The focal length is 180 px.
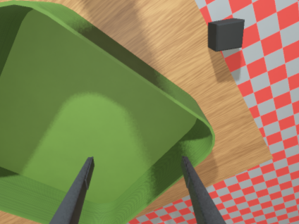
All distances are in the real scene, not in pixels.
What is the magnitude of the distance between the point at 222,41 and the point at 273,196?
37.6 centimetres

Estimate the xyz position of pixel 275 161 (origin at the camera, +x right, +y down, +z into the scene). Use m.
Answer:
(0.231, 0.089, 0.345)

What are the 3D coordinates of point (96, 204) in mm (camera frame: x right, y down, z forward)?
(-111, 187, 375)

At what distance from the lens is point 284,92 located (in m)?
0.267

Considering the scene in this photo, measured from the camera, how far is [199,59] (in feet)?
0.758

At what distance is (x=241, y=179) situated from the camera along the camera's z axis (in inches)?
14.46

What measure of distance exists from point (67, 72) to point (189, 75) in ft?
0.537

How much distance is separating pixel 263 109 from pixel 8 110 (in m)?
0.383

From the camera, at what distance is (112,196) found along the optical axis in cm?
36.9

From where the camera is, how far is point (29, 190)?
1.029 feet

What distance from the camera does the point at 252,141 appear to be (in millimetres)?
314

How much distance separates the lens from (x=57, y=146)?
291 millimetres

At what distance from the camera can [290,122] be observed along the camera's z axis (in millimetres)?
298

